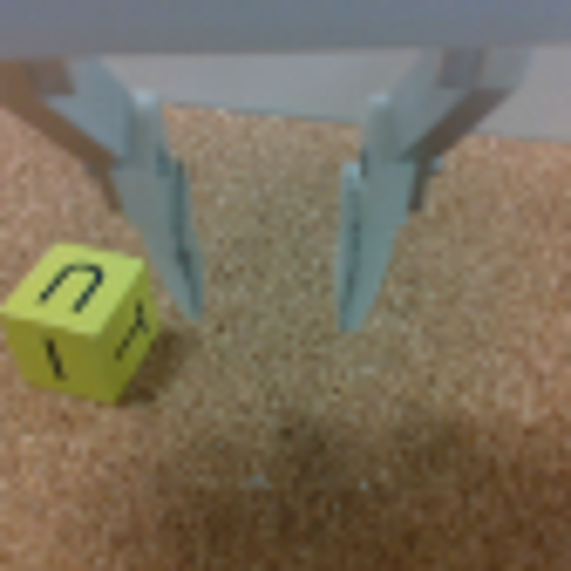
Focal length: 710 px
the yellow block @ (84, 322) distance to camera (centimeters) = 21.5
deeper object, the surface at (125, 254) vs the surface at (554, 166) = surface at (554, 166)
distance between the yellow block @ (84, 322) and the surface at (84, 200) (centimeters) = 11.3
